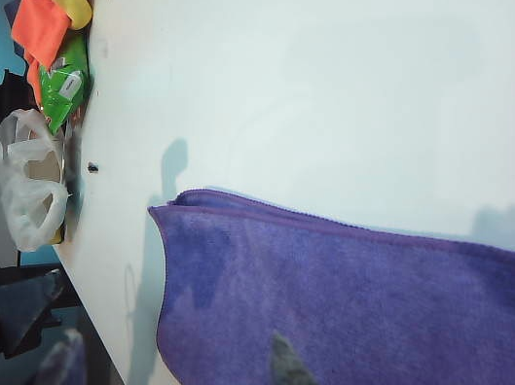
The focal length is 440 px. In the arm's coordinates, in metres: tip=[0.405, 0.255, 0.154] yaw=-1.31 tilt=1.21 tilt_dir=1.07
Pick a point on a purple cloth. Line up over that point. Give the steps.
Purple cloth: at (388, 317)
Where the gripper would land: (498, 308)
Gap right in the picture ≈ -0.046 m
Gap up in the picture ≈ -0.009 m
Picture right, in the arm's axes = (cos(yaw), sin(yaw)) = (cos(-1.31), sin(-1.31)) = (0.258, -0.966)
Picture up, in the arm's axes = (-sin(yaw), cos(yaw)) = (0.966, 0.258)
Move = gap right × picture right + gap up × picture up = -0.046 × (0.258, -0.966) + (-0.009) × (0.966, 0.258) = (-0.021, 0.042) m
New position = tip + move = (0.405, 0.255) + (-0.021, 0.042) = (0.384, 0.297) m
Distance to move = √((-0.021)² + 0.042²) = 0.047 m
Lined up already (within 0.02 m)? 0.047 ≥ 0.02, so no
